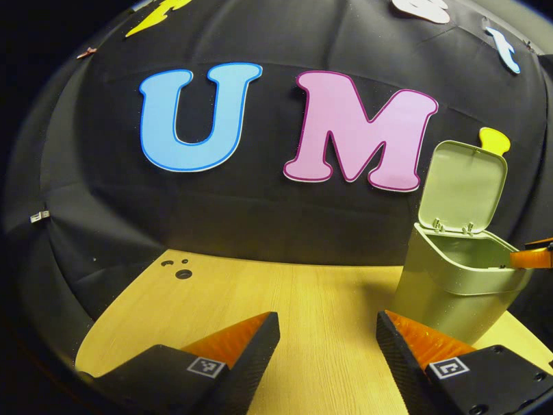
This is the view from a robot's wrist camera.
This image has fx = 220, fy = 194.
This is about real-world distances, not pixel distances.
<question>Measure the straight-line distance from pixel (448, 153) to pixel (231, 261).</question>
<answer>66.6 centimetres</answer>
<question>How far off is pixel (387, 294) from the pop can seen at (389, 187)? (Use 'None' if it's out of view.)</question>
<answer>None</answer>
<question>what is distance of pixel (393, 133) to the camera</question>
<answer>42.9 centimetres</answer>
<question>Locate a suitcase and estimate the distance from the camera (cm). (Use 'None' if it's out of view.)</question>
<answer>None</answer>
